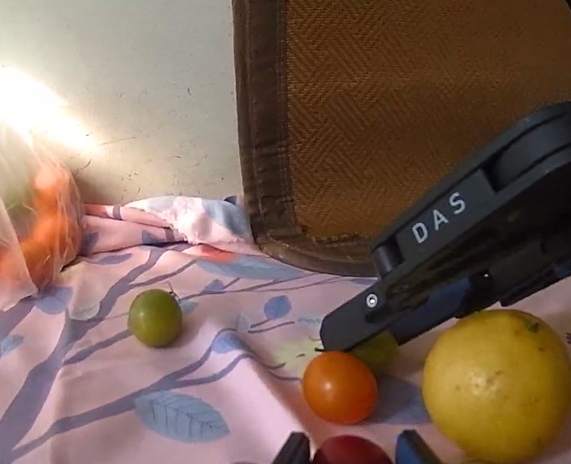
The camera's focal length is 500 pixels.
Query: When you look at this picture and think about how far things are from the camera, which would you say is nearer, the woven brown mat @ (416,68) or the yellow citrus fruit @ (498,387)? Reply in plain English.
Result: Between the woven brown mat @ (416,68) and the yellow citrus fruit @ (498,387), the lens is nearest to the yellow citrus fruit.
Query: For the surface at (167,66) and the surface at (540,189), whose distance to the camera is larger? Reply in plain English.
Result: Ranking the surface at (167,66) and the surface at (540,189) by depth, the farther comes out as the surface at (167,66).
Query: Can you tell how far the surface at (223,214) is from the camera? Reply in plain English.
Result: The picture puts the surface at (223,214) at a depth of 36.3 centimeters.
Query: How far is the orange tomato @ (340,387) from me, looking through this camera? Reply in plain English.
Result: The range from the camera to the orange tomato @ (340,387) is 19.0 centimeters.
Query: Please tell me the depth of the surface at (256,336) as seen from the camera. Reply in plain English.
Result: From where the picture was taken, the surface at (256,336) is about 25.4 centimeters away.
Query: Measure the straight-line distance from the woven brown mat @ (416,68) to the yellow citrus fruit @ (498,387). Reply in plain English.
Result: A string stretched from the woven brown mat @ (416,68) to the yellow citrus fruit @ (498,387) would measure 28.2 centimeters.
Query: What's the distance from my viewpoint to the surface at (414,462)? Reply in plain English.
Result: The surface at (414,462) is at a depth of 11.4 centimeters.
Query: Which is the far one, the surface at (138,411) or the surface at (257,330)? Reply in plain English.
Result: Of the surface at (138,411) and the surface at (257,330), the camera is farther from the surface at (257,330).
